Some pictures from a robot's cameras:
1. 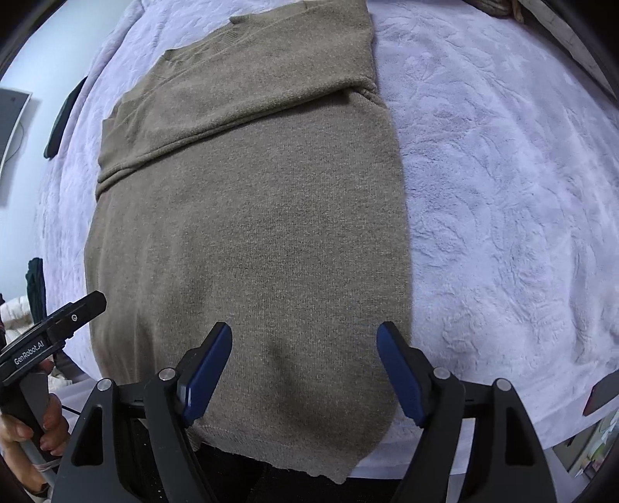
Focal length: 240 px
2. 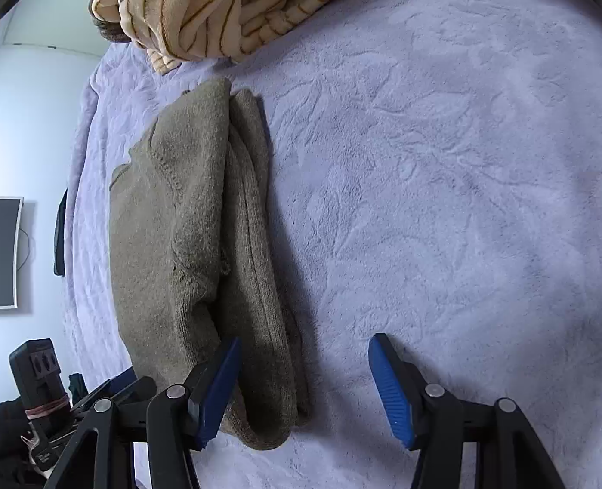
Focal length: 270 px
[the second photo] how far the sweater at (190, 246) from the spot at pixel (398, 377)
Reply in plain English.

Around 114 mm.

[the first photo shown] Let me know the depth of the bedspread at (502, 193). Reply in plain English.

About 114 mm.

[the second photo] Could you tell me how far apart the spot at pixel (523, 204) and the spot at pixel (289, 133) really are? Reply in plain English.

Estimated: 132 mm.

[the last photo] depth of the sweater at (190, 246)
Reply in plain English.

Its depth is about 129 mm.

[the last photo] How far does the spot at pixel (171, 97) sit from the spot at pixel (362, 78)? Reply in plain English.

I'd say 253 mm.

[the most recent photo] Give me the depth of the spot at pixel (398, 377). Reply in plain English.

Looks like 80 mm.

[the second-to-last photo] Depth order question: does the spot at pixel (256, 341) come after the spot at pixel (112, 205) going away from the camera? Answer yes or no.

No

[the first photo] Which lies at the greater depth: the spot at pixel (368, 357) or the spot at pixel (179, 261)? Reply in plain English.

The spot at pixel (179, 261) is further away.

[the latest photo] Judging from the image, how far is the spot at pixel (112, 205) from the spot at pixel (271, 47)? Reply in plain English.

Best guess: 224 mm.

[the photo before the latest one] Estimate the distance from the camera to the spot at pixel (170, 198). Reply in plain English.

It's about 197 mm away.

